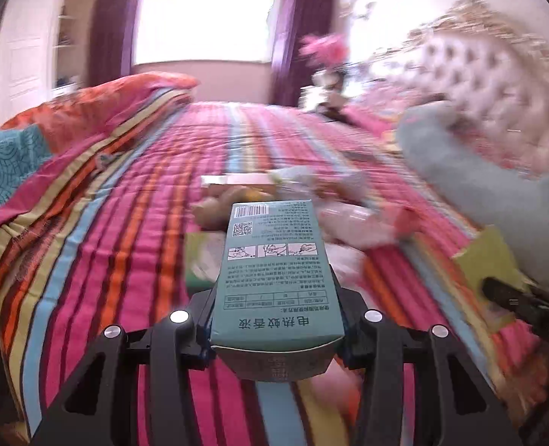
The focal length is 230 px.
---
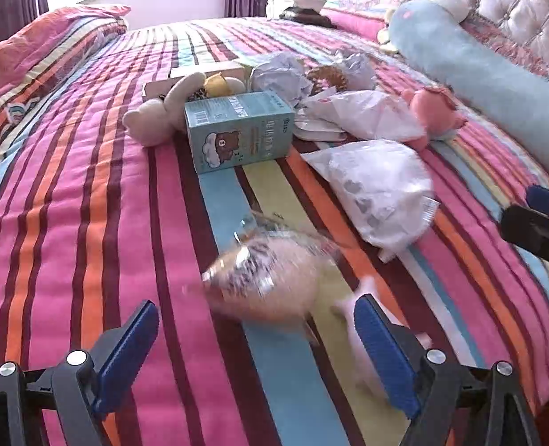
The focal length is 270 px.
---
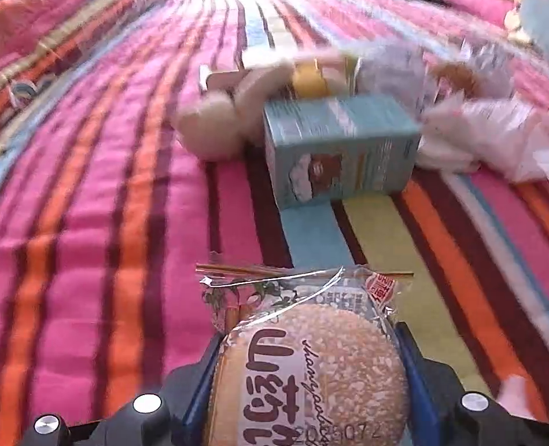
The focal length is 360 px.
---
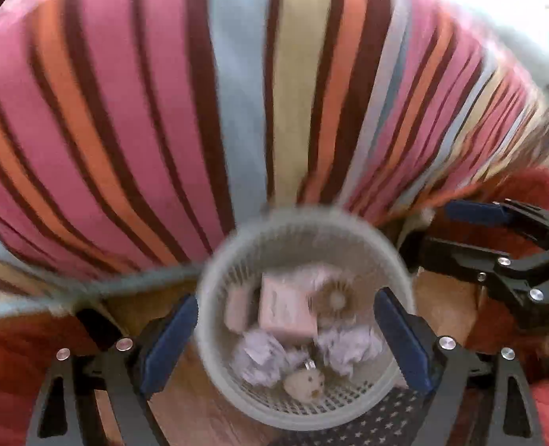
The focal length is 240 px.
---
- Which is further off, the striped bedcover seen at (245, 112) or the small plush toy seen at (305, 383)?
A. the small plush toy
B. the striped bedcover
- A
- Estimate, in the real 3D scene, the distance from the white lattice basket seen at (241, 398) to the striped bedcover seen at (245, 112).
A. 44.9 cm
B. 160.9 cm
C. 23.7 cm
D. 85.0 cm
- C
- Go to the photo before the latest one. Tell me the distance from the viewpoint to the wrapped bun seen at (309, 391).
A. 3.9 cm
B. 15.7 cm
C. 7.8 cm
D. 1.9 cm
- C
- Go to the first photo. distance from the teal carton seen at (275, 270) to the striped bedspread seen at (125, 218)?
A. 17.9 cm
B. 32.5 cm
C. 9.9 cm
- B
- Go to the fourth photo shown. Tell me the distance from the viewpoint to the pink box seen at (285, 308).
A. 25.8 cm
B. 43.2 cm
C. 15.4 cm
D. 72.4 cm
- A
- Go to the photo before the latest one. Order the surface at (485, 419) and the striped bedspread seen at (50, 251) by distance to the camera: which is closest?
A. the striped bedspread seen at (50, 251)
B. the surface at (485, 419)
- B
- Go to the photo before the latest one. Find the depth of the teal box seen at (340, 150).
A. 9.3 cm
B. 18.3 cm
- B
